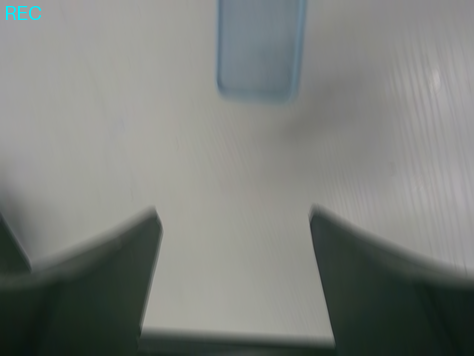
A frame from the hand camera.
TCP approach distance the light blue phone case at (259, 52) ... 6.6 inches.
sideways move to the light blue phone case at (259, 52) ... Right: 0.8 inches.
